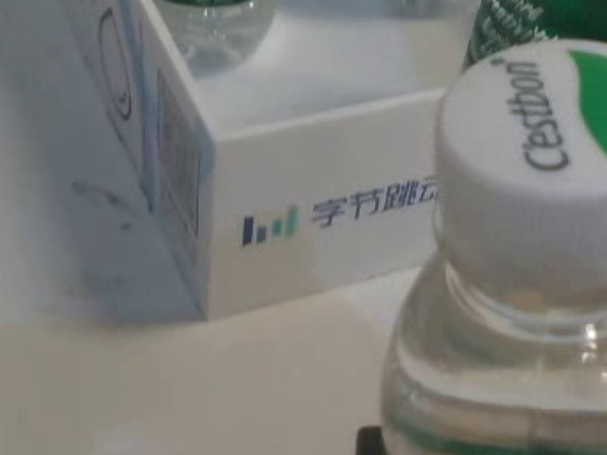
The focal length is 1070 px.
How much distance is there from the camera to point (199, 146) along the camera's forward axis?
302mm

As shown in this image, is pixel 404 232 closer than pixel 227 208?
No

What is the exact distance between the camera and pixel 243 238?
32.3cm

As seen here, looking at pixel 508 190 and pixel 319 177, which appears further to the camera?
pixel 319 177

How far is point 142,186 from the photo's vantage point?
38.2 centimetres

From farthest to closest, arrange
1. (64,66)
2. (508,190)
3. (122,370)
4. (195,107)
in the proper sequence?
1. (64,66)
2. (122,370)
3. (195,107)
4. (508,190)

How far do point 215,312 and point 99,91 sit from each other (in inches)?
4.46

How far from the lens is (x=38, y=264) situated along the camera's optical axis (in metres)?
0.354

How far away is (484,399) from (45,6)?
343 mm

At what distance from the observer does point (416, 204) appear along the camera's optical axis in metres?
0.346

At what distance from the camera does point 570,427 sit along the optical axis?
143 mm

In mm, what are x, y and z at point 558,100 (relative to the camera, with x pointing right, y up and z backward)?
(32, 16, -137)

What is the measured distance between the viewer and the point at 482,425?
0.147 metres

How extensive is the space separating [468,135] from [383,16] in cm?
34.3

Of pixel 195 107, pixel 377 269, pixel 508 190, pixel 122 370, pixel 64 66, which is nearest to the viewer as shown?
pixel 508 190

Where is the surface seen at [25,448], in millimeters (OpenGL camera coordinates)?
(-79, -63, -307)

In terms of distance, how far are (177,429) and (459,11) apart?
24.2cm

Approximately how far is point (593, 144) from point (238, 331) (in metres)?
0.226

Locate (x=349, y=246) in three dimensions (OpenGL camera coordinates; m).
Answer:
(0.015, -0.006, -0.347)

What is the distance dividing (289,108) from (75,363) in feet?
0.465

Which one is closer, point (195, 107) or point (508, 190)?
point (508, 190)

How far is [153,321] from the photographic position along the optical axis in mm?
343

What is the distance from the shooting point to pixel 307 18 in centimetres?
46.0
